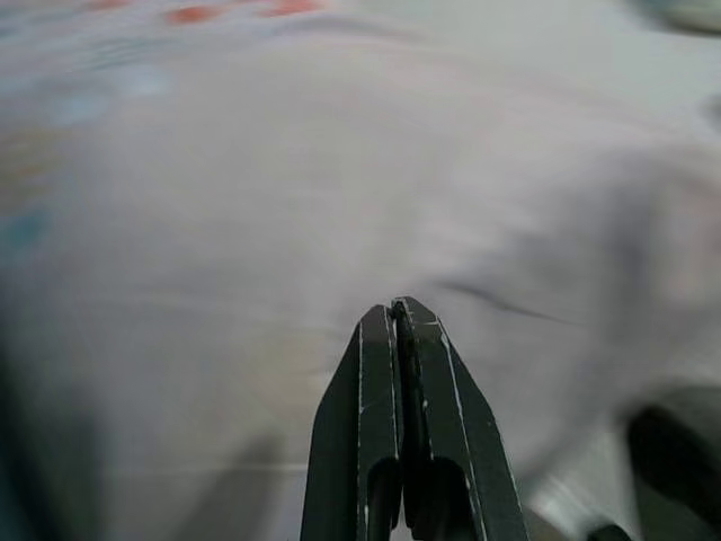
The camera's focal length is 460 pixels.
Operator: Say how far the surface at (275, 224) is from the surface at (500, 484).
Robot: 14.5 centimetres
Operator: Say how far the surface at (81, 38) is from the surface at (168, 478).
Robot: 32.0 centimetres
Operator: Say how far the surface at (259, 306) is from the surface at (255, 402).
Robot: 3.5 centimetres
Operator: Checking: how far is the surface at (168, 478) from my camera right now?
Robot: 15.4 centimetres
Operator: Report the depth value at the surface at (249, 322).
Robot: 16.6 centimetres
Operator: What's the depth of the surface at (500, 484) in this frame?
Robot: 6.4 centimetres
